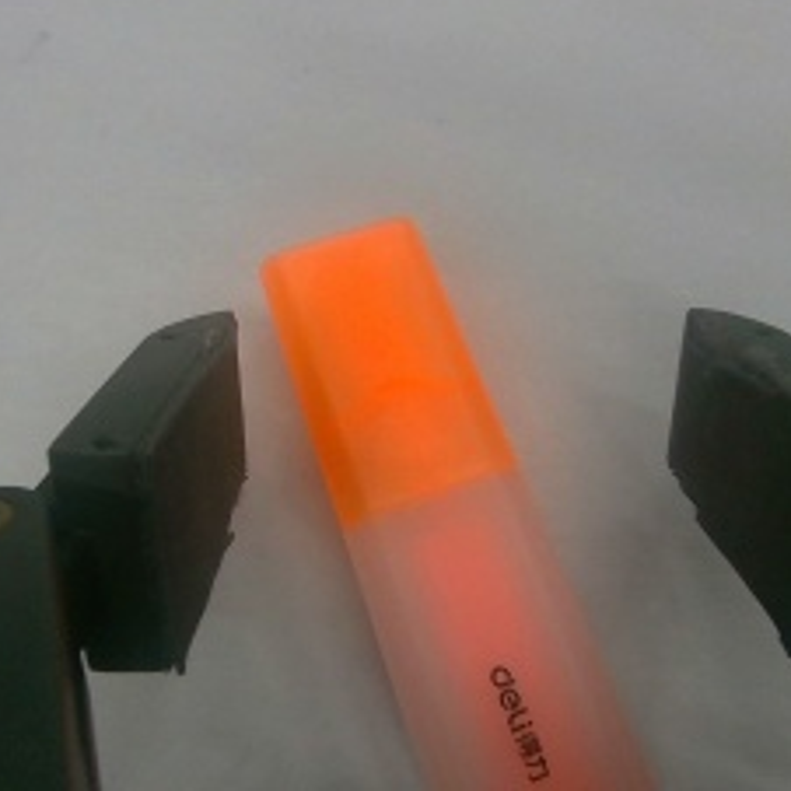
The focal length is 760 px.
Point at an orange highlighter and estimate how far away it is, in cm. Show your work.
Location: (390, 372)
Opposite edges: (354, 565), (525, 494)
Size in the image = √((525 - 354)² + (565 - 494)²) = 185 px
Actual size ≈ 2.3 cm
Depth = focal length × actual size / size in the image = 760 × 2.3 / 185 = 9.4 cm
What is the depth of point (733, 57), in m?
0.145
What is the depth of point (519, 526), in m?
0.094
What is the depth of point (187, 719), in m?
0.098
